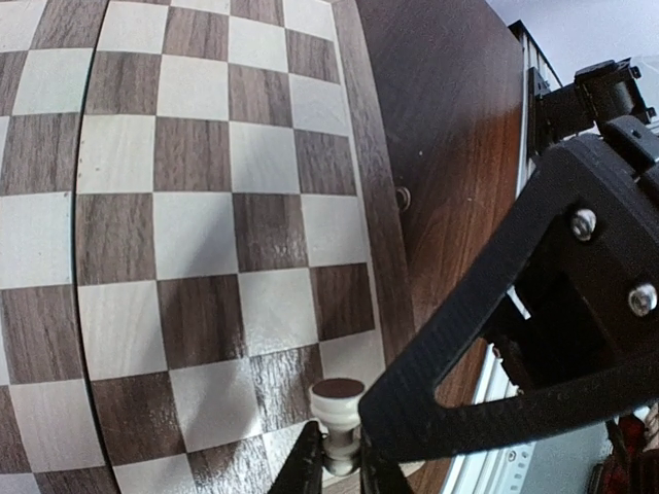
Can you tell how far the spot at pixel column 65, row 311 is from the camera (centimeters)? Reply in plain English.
Measured from the camera, the spot at pixel column 65, row 311 is 8.6 centimeters away.

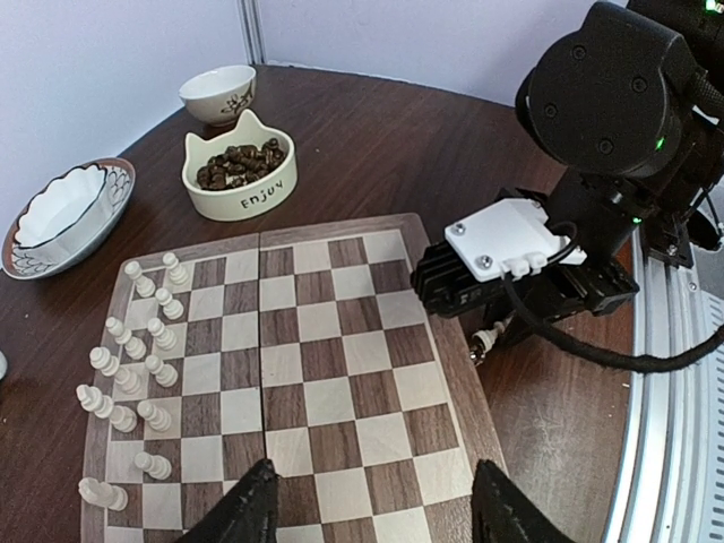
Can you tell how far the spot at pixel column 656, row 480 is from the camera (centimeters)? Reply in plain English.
Measured from the camera, the spot at pixel column 656, row 480 is 20.4 centimeters away.

